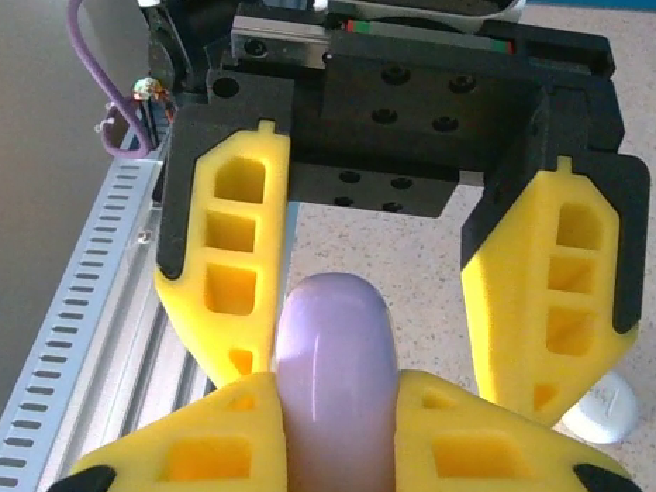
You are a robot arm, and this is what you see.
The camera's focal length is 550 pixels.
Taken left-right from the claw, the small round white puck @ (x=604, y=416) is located 6.6 in to the right.
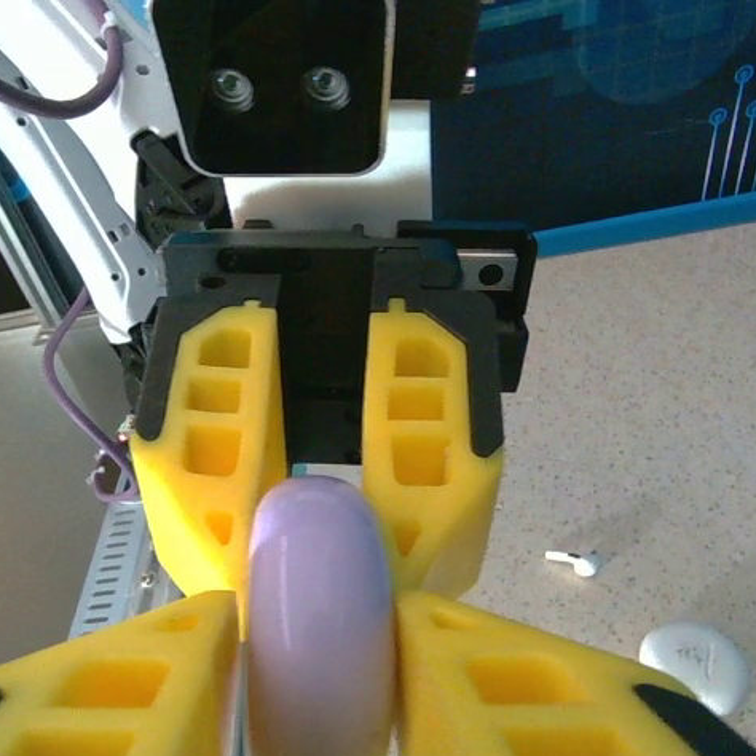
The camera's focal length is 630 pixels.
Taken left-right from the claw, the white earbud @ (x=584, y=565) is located 6.9 in to the right.
